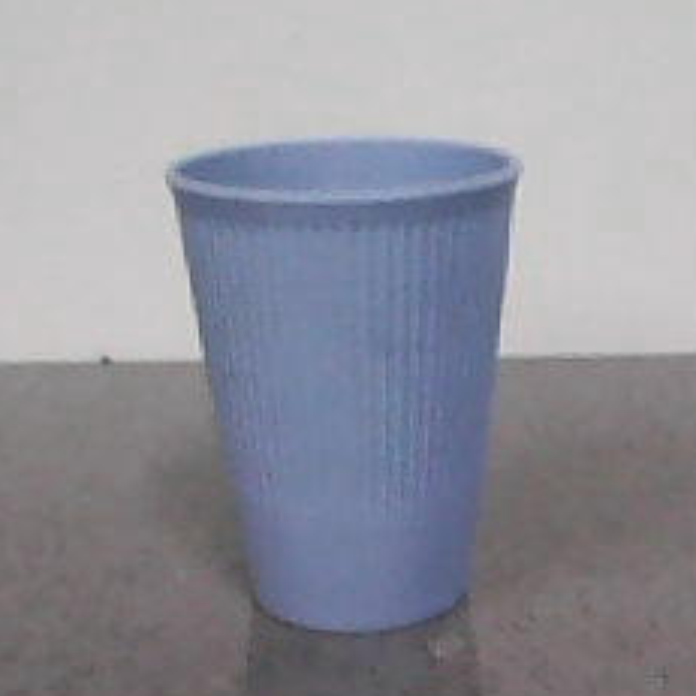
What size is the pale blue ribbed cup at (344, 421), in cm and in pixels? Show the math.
Real size ~ 12.2 cm
Edge pixels: (344, 140), (344, 628)
Size in pixels = 628 - 140 = 488 px
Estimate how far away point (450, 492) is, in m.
0.348
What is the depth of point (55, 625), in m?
0.368
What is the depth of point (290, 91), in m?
0.540
